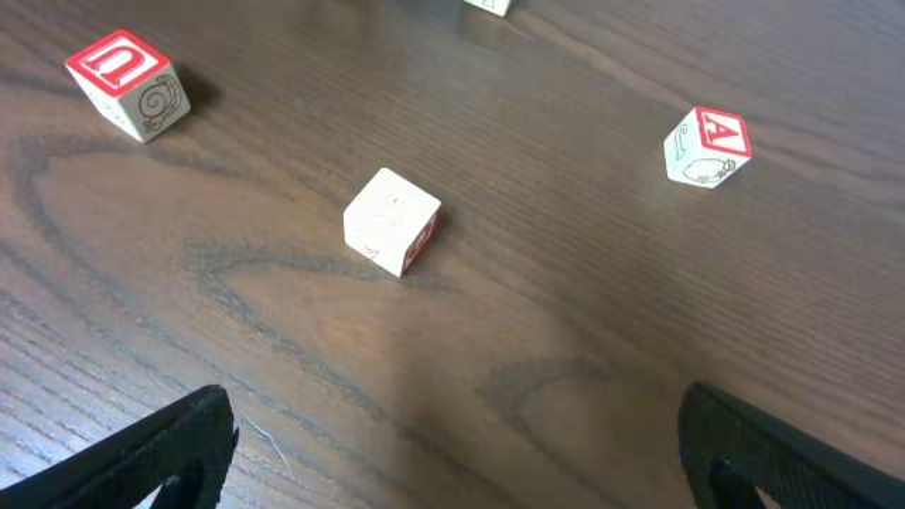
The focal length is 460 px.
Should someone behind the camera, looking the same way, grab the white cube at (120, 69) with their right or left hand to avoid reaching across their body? left
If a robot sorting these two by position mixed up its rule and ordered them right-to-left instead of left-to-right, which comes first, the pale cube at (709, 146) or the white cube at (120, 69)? the pale cube
